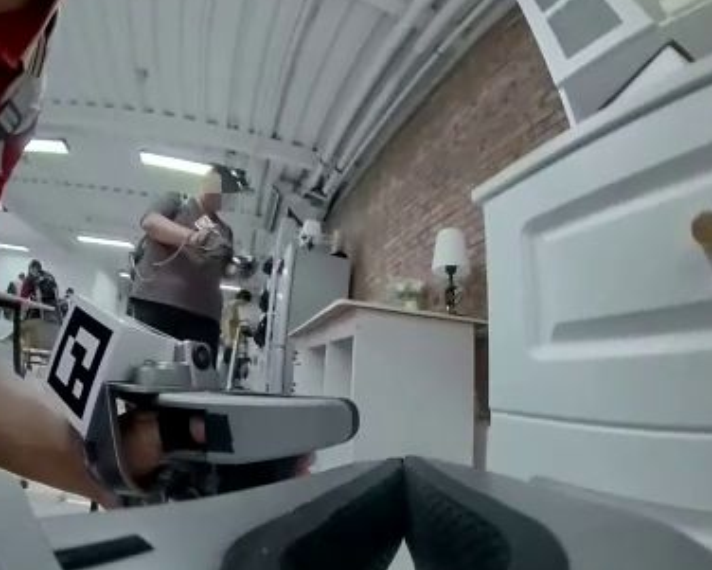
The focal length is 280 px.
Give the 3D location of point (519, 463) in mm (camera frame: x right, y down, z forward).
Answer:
(130, 145, 181)

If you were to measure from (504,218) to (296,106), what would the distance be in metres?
3.059

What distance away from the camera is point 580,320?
166 mm

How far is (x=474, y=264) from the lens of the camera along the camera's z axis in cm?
121.2

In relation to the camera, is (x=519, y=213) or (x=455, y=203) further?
(x=455, y=203)

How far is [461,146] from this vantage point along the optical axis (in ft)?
4.753

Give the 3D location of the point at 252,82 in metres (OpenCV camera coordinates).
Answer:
(-0.999, -1.874, 2.400)

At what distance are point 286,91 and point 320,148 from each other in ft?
2.665

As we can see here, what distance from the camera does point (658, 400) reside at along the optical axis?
10.2 cm

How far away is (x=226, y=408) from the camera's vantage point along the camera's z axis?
122mm

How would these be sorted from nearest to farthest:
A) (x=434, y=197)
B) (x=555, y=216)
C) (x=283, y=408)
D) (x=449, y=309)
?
(x=283, y=408) → (x=555, y=216) → (x=449, y=309) → (x=434, y=197)

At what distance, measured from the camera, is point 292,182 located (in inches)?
150.62

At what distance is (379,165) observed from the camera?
257.4 centimetres

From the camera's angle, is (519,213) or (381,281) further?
(381,281)

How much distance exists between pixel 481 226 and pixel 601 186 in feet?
3.690

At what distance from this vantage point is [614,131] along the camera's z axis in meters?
0.155

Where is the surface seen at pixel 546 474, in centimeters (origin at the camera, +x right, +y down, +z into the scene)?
(13.9, 14.1, 15.6)

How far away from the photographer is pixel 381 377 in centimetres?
80.1

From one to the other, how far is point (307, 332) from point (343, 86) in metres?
2.271

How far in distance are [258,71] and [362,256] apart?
6.362ft

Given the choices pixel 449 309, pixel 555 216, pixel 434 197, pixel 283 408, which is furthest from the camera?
pixel 434 197

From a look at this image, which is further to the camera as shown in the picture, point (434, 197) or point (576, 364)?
point (434, 197)

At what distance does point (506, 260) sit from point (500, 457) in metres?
0.183
